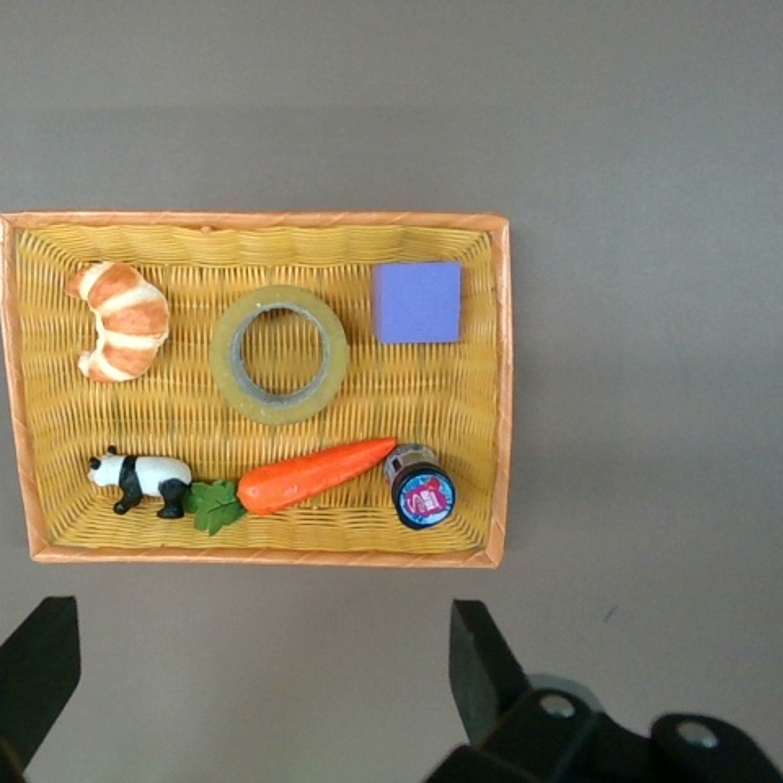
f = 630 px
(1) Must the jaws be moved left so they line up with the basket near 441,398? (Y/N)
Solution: N
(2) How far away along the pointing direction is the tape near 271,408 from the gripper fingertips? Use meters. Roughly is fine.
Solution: 0.35
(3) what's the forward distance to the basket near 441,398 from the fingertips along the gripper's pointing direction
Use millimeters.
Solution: 395
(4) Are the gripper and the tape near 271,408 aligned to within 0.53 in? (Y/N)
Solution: N
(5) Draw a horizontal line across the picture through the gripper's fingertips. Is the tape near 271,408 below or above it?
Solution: above
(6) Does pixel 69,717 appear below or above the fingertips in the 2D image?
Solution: below
